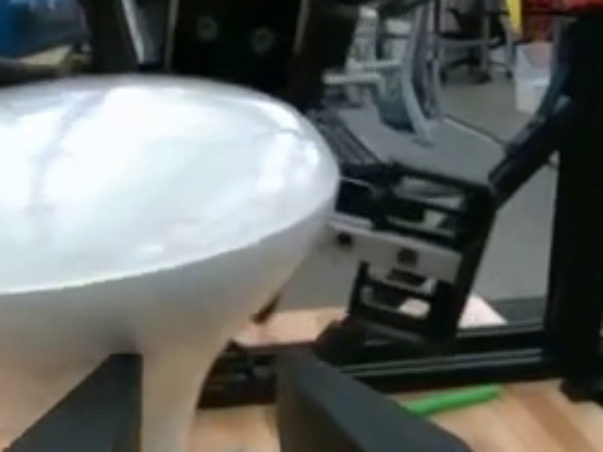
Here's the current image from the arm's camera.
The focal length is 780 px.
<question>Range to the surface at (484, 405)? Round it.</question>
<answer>about 0.65 m</answer>
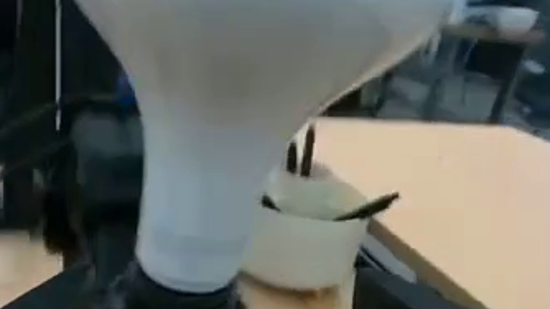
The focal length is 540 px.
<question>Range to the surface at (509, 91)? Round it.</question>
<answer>about 3.26 m</answer>
